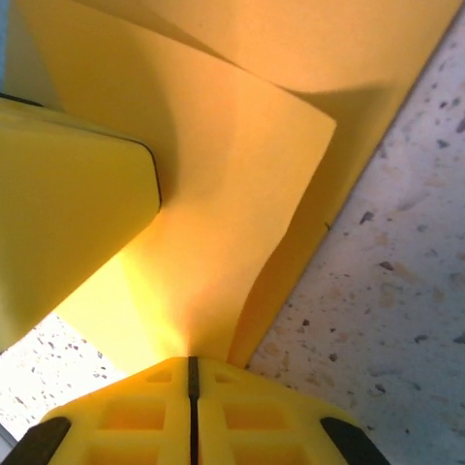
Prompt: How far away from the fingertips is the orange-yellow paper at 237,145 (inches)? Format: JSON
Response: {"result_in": 2.2}

